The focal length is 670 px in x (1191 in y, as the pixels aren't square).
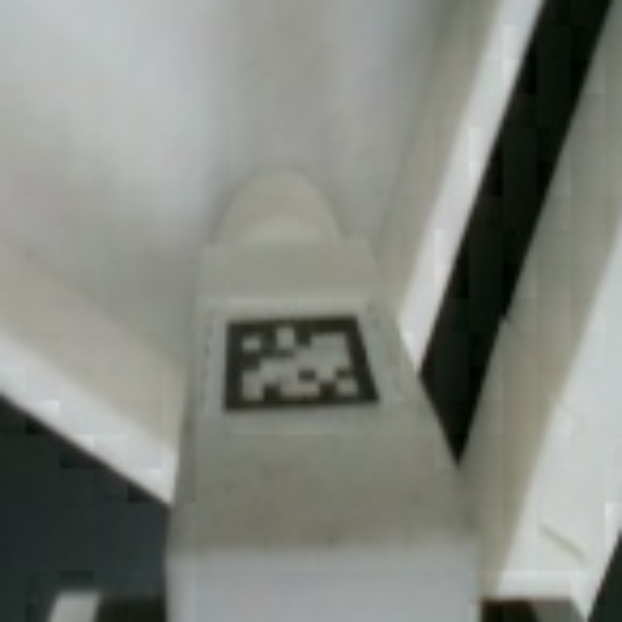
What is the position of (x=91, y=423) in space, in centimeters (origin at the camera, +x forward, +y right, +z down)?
(13.9, -4.6, 1.3)

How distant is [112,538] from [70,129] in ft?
0.193

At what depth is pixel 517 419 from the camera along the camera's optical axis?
14.9 cm

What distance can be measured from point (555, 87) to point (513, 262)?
2.4cm

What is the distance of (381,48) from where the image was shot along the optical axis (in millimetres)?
150

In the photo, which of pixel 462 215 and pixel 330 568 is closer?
pixel 330 568

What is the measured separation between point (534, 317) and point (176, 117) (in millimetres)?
84

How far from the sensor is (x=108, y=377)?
0.474 ft

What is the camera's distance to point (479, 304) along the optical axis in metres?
0.164

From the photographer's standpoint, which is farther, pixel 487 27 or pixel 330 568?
pixel 487 27

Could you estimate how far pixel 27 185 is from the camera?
0.149m

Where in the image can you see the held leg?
[313, 462]

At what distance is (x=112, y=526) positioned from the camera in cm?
16.7

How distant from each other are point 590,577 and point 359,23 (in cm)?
8.1

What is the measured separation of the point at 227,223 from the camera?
0.152 metres

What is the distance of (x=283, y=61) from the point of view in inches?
5.86

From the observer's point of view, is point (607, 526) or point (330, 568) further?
point (607, 526)

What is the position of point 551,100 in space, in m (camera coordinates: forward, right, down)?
(0.157, 0.055, -0.027)
